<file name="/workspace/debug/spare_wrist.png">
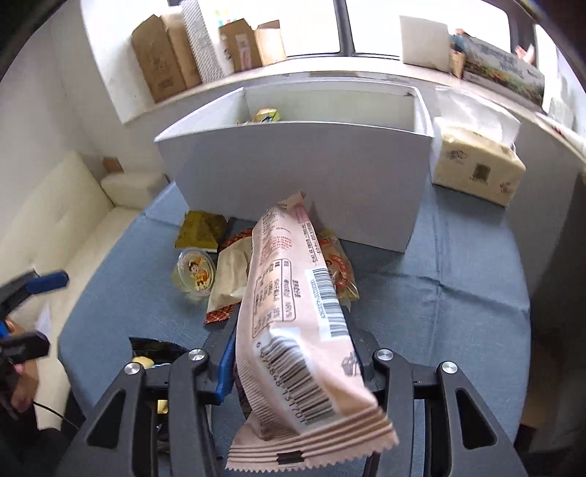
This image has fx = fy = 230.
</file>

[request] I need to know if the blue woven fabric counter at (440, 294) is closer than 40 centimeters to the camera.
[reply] Yes.
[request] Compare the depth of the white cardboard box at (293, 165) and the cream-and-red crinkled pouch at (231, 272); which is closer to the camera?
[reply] The white cardboard box.
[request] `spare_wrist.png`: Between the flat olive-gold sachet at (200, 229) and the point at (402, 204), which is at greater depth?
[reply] The flat olive-gold sachet at (200, 229).
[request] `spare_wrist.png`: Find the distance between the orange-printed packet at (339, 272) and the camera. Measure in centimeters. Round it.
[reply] About 20 centimeters.
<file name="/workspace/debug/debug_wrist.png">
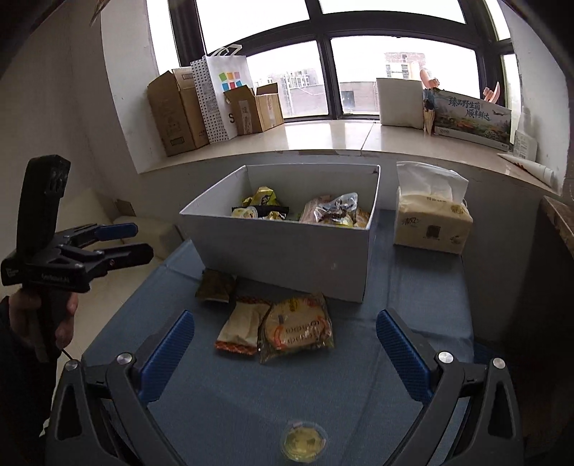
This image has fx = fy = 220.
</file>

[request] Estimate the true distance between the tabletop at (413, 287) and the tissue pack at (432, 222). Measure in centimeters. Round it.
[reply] About 11 centimeters.
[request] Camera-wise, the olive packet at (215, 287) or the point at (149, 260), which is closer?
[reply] The point at (149, 260).
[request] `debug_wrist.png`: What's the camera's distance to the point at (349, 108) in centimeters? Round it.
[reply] About 82 centimeters.
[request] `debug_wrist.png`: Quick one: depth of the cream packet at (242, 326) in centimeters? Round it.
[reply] About 26 centimeters.
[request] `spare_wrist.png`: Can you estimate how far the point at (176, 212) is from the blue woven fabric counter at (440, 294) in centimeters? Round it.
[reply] About 41 centimeters.
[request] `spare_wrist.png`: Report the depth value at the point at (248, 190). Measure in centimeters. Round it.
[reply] About 25 centimeters.
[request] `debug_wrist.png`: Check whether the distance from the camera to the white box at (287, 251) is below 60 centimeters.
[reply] Yes.
